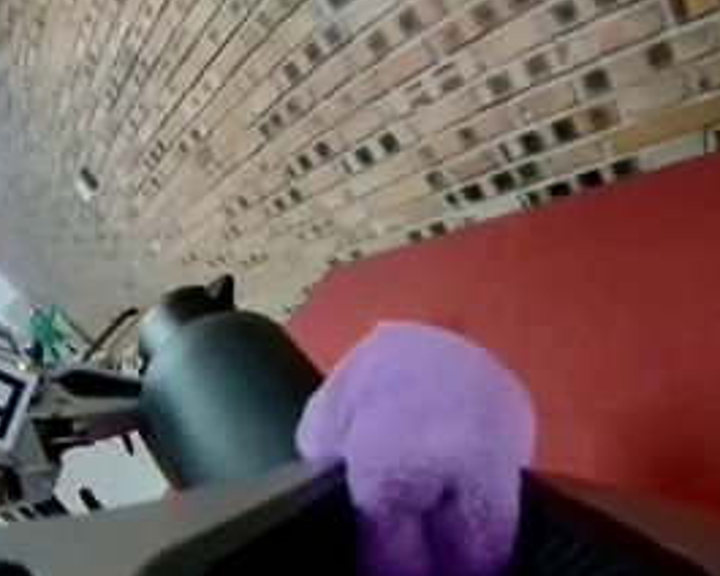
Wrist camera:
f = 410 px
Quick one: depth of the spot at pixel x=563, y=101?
60.4 centimetres
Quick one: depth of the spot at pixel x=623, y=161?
61.9 centimetres
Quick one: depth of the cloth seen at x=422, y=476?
8.5 centimetres
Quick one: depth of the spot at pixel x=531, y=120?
65.9 centimetres
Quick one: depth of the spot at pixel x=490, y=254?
50.1 centimetres
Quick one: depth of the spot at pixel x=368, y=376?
10.7 centimetres
